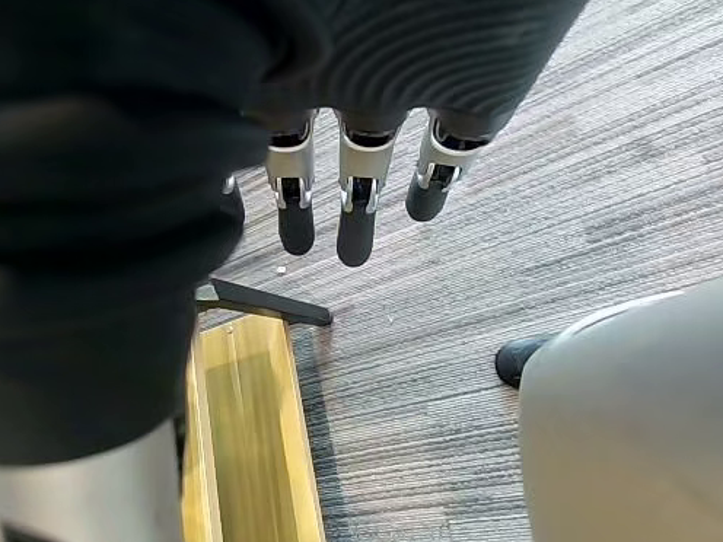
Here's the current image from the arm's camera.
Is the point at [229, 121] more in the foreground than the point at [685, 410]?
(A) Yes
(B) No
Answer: (A)
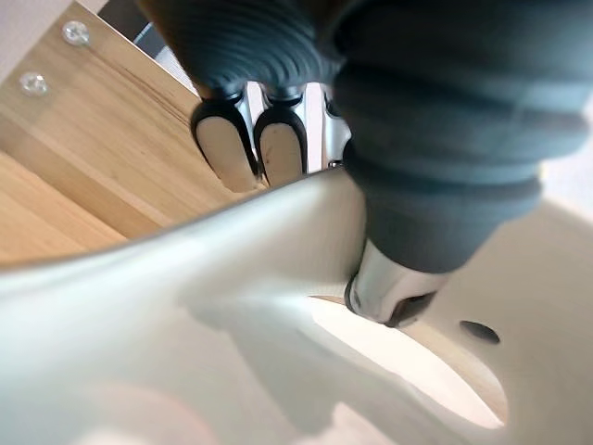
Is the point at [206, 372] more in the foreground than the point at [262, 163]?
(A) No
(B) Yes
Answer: (B)
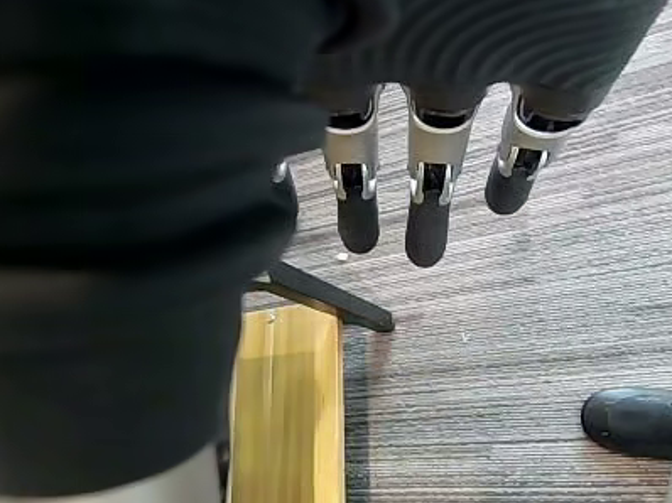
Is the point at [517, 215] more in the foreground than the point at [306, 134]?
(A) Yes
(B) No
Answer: (B)
